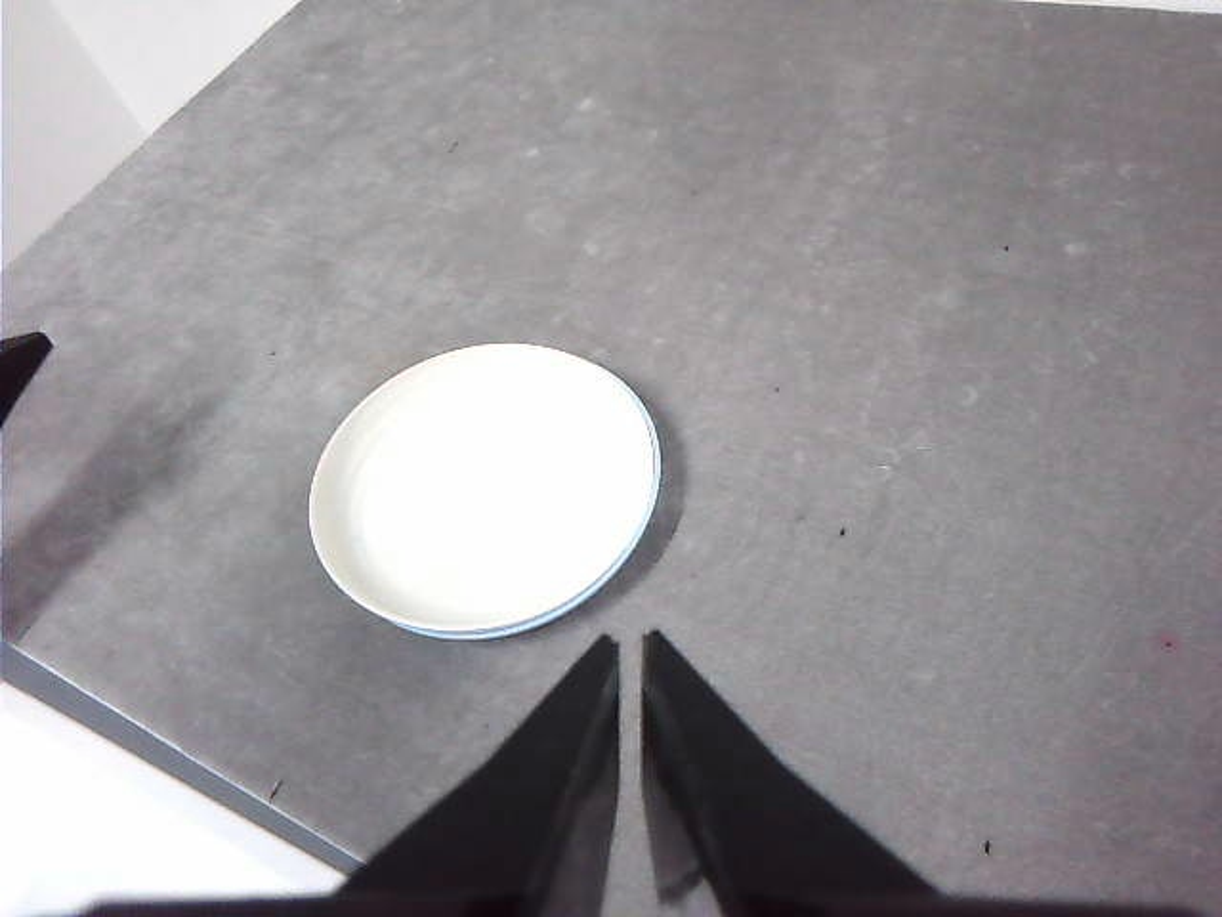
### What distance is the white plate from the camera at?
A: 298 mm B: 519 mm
B

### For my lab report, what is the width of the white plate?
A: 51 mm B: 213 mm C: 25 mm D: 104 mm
B

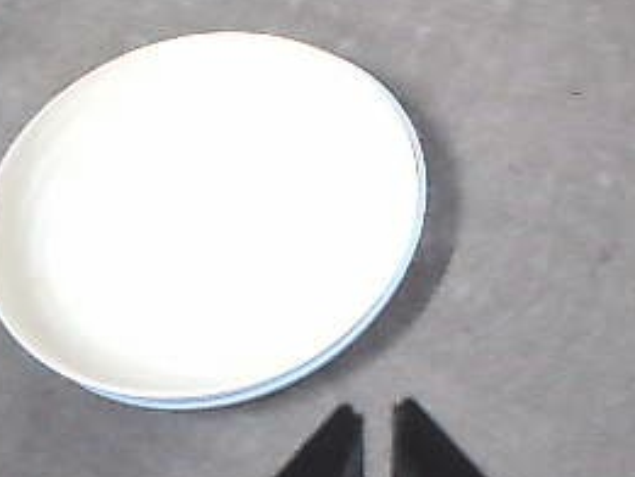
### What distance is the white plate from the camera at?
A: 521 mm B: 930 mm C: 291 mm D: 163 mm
A

